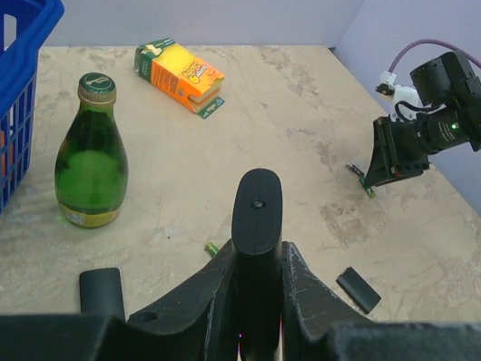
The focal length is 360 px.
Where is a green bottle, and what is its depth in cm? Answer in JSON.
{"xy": [92, 154], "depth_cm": 31.8}
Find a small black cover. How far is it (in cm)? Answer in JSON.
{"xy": [358, 287], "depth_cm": 49.9}
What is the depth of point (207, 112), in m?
0.587
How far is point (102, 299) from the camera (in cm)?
34.6
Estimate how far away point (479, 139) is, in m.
0.457
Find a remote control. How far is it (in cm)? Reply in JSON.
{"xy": [257, 213], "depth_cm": 10.4}
